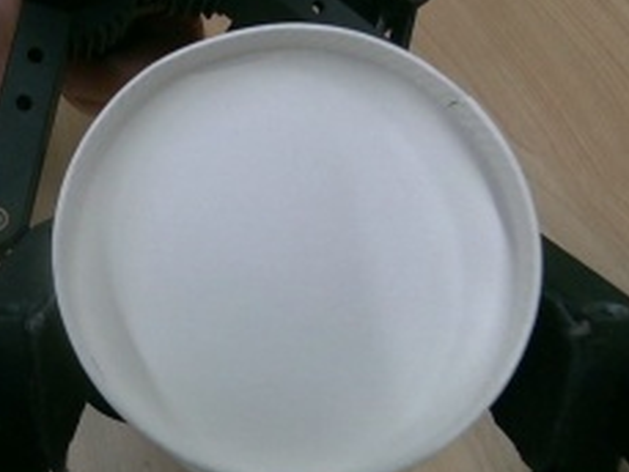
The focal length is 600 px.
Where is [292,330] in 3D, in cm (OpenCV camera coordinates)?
(-0.3, 1.2, 7.4)

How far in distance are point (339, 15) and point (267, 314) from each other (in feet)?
0.282

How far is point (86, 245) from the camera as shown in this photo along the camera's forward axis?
0.239 ft

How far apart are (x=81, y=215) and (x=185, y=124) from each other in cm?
1.8

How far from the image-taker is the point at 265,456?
70 mm

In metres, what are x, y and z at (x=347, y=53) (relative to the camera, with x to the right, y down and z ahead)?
(0.004, -0.023, 0.075)

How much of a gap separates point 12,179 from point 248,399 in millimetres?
68

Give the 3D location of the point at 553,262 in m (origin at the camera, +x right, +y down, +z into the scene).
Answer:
(0.032, 0.003, 0.087)

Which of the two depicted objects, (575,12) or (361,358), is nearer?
(361,358)

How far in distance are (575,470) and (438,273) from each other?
0.030 metres

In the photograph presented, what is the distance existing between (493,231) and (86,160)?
5.2 centimetres

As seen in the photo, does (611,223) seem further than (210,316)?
Yes

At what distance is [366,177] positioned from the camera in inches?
3.08

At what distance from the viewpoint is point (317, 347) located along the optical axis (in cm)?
7.4

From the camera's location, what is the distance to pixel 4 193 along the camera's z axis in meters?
0.106

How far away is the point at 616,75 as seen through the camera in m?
0.285

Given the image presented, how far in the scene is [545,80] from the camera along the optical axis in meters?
0.288

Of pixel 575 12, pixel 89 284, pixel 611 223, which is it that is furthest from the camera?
pixel 575 12

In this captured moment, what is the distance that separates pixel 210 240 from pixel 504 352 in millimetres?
38

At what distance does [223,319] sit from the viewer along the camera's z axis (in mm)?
74

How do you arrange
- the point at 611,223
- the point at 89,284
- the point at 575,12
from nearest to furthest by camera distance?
the point at 89,284
the point at 611,223
the point at 575,12

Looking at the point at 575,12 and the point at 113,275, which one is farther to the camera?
the point at 575,12

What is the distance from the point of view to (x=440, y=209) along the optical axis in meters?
0.079
